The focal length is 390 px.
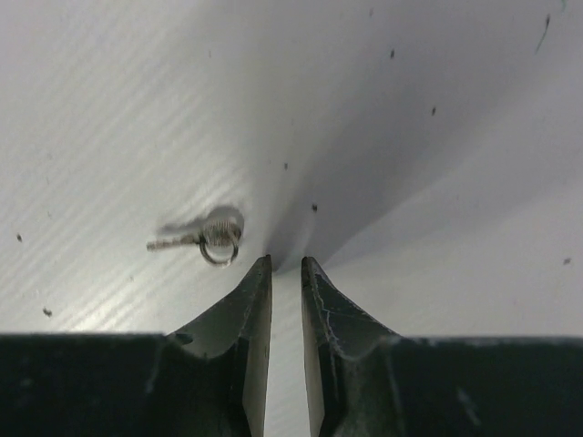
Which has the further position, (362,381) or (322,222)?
(322,222)

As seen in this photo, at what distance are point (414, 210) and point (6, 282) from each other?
0.17 metres

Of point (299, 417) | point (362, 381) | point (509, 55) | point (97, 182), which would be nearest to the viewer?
point (362, 381)

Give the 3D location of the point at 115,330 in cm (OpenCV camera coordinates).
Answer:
(-7.6, 4.9, 16.9)

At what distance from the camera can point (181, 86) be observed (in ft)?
0.41

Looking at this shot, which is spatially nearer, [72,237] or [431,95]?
[431,95]

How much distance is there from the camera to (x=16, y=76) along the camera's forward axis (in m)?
0.12

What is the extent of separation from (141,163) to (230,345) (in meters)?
0.09

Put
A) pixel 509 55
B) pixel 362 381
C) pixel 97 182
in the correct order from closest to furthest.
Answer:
pixel 362 381 < pixel 509 55 < pixel 97 182

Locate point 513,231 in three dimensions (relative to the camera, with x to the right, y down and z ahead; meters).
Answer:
(0.081, 0.005, 0.144)

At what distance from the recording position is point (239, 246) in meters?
0.15

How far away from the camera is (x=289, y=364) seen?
174mm

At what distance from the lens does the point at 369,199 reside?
0.460ft

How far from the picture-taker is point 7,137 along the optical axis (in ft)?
0.44

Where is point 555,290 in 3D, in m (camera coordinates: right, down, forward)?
(0.104, 0.029, 0.154)

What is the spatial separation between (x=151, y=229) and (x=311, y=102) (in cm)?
7.5

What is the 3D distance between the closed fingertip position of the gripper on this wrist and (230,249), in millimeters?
21

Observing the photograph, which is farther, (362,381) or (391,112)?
(391,112)

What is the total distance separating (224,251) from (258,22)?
0.08m

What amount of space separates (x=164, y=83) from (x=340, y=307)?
0.09m

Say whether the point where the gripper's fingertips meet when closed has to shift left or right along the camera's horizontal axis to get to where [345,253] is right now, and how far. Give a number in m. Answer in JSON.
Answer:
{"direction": "right", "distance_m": 0.023}

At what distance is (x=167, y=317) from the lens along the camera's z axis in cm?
16.5

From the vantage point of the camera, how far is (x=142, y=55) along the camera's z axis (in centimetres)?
12.2

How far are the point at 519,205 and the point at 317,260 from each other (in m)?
0.07

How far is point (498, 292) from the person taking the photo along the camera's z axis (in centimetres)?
15.5

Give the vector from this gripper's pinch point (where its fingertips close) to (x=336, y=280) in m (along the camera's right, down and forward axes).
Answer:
(0.020, 0.007, 0.005)

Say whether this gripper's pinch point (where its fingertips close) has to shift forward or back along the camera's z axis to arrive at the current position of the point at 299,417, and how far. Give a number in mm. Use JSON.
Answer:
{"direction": "forward", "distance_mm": 39}
